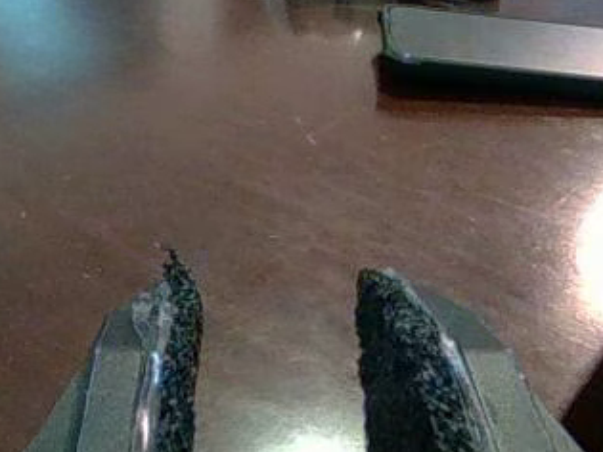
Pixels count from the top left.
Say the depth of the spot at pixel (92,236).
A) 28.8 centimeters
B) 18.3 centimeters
A
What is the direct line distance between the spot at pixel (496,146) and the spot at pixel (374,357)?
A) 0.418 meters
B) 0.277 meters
B
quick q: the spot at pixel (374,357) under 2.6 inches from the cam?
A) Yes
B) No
B
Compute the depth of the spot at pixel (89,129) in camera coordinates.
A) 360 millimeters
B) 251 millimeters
A
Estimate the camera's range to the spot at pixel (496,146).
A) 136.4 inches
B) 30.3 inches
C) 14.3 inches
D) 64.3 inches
C
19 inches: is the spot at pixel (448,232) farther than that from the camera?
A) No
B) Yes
A
